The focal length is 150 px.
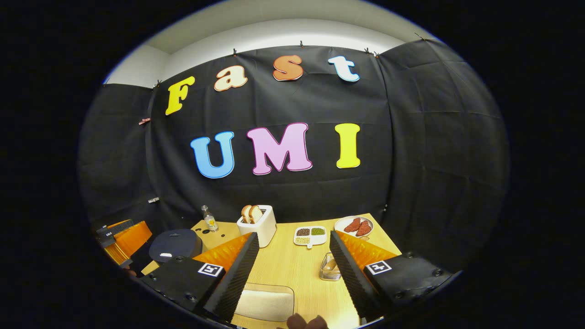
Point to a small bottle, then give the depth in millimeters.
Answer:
(210, 220), 689 millimeters

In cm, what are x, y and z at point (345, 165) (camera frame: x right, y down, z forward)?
(32.5, -2.4, 89.3)

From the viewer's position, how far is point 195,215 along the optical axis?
34.75 inches

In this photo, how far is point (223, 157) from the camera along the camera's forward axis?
0.83 metres

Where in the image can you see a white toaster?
(258, 224)

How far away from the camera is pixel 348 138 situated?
86.5 cm

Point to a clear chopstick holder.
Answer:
(330, 267)

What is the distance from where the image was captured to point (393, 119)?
0.81 m

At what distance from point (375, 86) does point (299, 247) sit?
4.141ft

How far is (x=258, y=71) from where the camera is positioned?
741mm

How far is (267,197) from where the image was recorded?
89.8 cm

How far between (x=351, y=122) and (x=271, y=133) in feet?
1.66

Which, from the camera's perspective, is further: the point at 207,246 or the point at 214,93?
the point at 214,93

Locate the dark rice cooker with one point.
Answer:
[176, 244]

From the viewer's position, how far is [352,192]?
3.046ft

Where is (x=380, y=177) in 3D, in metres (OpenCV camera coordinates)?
(0.620, 0.076, 0.923)

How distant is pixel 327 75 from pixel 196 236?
1.23m

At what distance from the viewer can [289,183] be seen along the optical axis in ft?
2.92

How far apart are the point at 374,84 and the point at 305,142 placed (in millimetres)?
748

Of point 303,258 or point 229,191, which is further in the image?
point 229,191
